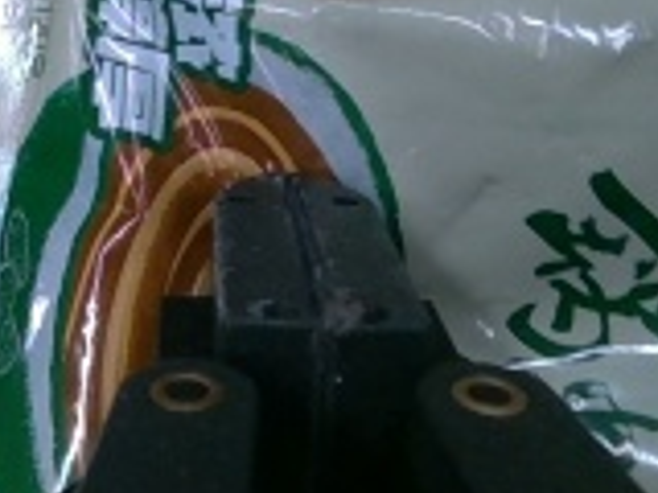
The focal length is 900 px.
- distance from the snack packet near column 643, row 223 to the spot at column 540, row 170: 1.2 cm.
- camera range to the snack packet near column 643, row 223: 10.1 cm.
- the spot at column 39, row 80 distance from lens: 10.0 cm.
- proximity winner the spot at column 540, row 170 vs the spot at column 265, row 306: The spot at column 265, row 306.
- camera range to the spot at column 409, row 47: 10.5 cm.
